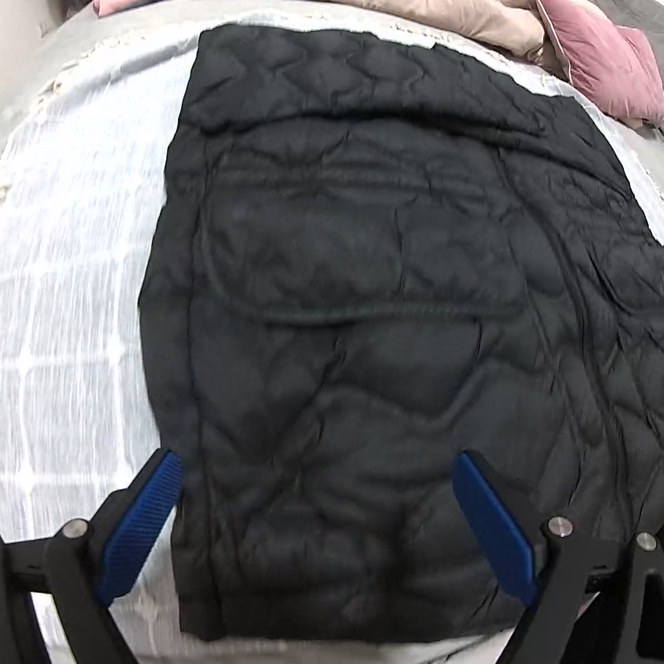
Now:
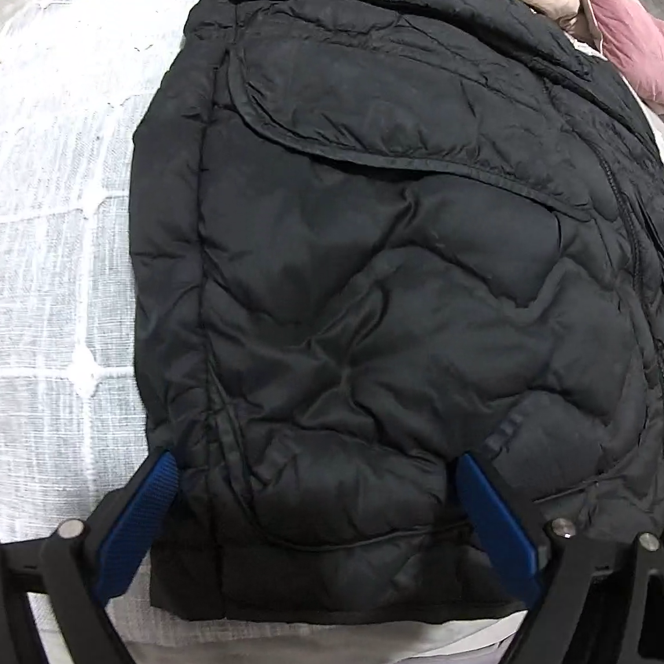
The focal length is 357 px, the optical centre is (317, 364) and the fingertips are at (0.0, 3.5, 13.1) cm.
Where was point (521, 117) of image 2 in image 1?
[452, 228]
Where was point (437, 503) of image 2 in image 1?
[368, 561]
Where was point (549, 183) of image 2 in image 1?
[474, 293]
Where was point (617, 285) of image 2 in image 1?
[556, 362]
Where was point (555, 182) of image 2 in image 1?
[482, 289]
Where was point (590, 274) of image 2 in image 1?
[516, 365]
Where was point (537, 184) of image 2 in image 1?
[461, 298]
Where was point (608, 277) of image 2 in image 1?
[541, 359]
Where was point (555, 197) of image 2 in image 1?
[481, 304]
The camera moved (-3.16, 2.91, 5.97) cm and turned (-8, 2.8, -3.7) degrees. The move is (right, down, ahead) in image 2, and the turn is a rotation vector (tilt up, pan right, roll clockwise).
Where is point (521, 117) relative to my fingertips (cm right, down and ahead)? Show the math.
In image 1: (452, 228)
Lens distortion: too large to triangulate
Depth by eye ≈ 14.4 cm
Right of the camera ≈ 11.8 cm
Down from the camera ≈ -14.3 cm
From the fingertips = (right, down, depth) − fingertips = (11.8, -14.3, 14.4) − (0.0, 3.5, 13.1) = (11.8, -17.8, 1.3) cm
Between the fingers? no
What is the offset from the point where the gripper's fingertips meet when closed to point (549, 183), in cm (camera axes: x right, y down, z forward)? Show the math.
In image 1: (474, 293)
Lens distortion: too large to triangulate
Depth by eye ≈ 13.7 cm
Right of the camera ≈ 11.9 cm
Down from the camera ≈ -9.2 cm
From the fingertips = (right, down, depth) − fingertips = (11.9, -9.2, 13.7) − (0.0, 3.5, 13.1) = (11.9, -12.7, 0.6) cm
Between the fingers? no
